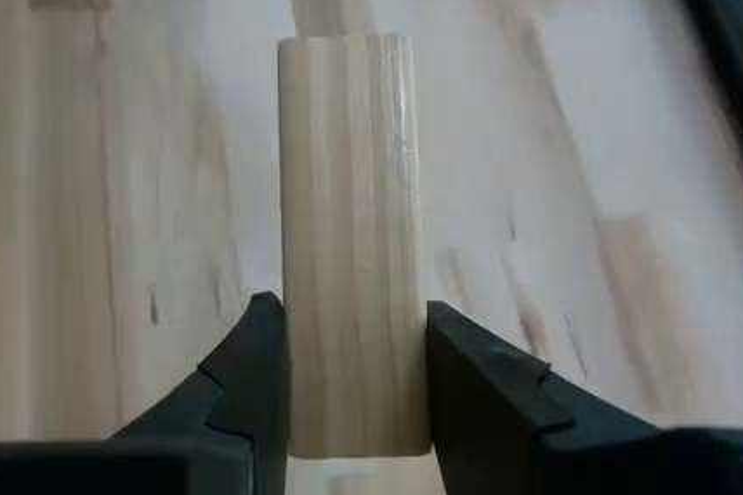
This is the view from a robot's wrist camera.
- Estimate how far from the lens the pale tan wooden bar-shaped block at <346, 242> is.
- 9.9 cm
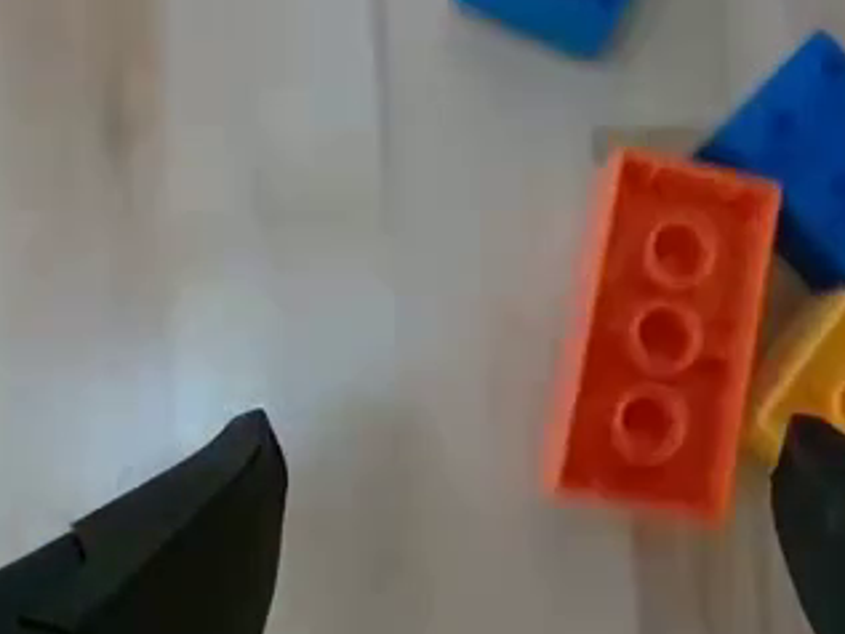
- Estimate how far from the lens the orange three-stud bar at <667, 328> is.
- 15.9 cm
